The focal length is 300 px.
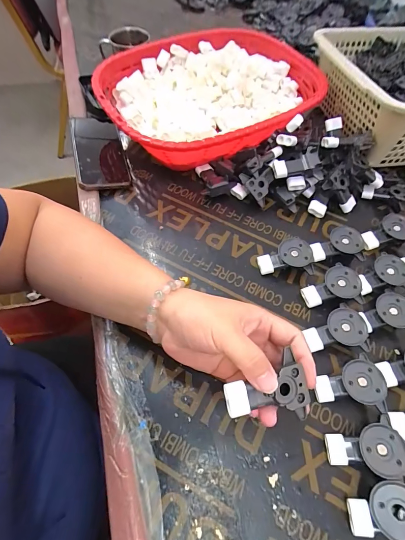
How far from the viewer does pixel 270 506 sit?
0.271 meters

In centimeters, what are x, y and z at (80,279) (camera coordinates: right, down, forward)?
(-12.6, 1.0, 30.6)

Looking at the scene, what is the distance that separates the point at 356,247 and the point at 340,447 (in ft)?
0.783

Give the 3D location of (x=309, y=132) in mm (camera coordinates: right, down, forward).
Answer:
(164, -210, 454)

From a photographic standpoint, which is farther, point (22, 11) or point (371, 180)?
point (22, 11)

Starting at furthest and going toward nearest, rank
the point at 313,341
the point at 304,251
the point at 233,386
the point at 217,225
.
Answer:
the point at 217,225 > the point at 304,251 > the point at 313,341 > the point at 233,386

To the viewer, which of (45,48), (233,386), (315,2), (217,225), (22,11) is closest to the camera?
(233,386)

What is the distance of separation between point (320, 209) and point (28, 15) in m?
1.361

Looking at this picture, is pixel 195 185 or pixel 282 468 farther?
pixel 195 185

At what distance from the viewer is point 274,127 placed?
423mm

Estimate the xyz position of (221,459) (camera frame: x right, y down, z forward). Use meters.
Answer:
(0.019, 0.184, 0.288)

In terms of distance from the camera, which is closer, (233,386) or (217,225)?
(233,386)

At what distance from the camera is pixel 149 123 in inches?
18.53

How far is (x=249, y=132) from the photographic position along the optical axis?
398 millimetres

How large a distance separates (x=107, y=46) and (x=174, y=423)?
26.62 inches

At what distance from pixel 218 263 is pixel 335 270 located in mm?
147

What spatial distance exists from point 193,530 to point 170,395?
11.3 cm

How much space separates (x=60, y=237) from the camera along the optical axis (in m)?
0.328

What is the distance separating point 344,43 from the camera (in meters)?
0.525

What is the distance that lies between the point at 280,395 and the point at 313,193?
0.325m

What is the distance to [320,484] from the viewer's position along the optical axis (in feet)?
0.924

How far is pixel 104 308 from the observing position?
0.313 meters

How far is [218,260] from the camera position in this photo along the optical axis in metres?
0.399
